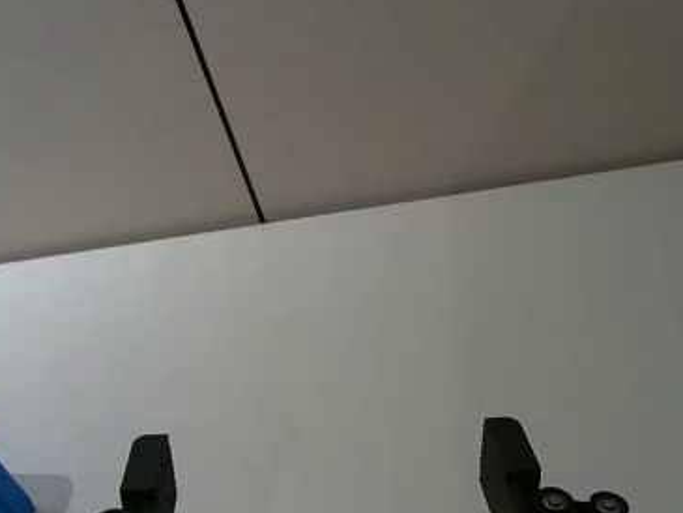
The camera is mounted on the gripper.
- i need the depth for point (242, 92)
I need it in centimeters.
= 51.0
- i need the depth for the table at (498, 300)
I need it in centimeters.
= 44.6
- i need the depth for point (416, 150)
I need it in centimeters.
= 53.0
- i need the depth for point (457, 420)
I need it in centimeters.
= 38.6
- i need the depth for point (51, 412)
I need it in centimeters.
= 46.4
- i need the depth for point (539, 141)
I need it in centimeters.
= 51.5
